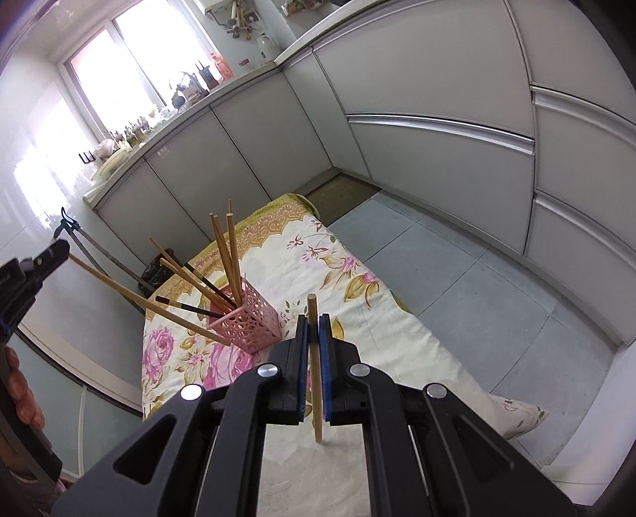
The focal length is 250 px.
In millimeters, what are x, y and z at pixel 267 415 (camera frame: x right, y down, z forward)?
(-14, 47, 64)

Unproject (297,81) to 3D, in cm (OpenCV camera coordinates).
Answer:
(-7.7, -86.0, 92.7)

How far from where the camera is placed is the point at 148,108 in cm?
119.1

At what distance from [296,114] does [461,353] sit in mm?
1256

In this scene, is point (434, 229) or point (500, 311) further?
point (434, 229)

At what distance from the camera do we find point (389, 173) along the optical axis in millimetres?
880

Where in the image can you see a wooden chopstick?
(315, 358)

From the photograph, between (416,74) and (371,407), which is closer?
(371,407)

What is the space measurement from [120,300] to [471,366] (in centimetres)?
126.4

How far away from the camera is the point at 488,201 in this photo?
50.0cm

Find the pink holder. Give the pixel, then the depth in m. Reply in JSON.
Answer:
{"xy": [254, 322], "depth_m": 0.348}

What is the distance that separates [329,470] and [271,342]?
0.736ft

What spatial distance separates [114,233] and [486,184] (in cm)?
158.5

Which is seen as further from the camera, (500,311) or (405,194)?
(405,194)

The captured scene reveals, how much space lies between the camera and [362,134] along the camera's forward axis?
845 mm

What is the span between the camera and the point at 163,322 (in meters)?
0.575

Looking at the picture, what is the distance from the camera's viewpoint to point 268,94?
3.272 feet

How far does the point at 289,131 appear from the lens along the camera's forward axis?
1144 millimetres

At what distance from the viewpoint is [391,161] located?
809 millimetres
